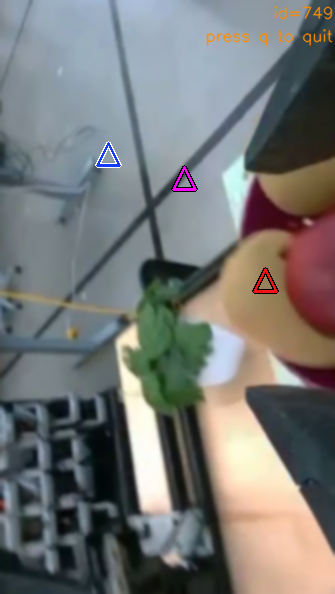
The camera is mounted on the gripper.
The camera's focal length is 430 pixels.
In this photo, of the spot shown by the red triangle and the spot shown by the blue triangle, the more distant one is the spot shown by the blue triangle.
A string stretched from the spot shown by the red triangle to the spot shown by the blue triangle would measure two hundred ninety-two centimetres.
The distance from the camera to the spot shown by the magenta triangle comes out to two hundred fifteen centimetres.
